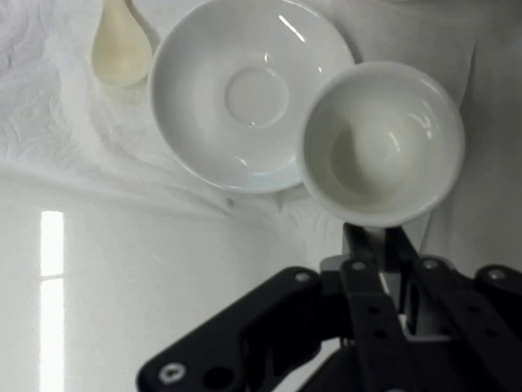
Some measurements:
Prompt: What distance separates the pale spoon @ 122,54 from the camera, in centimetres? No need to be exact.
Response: 24 cm.

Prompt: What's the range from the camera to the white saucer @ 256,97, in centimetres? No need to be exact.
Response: 24 cm.

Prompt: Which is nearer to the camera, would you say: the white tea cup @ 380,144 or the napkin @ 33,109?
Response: The white tea cup.

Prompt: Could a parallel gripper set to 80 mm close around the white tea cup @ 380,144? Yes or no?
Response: Yes.

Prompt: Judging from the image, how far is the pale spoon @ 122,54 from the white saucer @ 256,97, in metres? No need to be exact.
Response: 0.08 m.

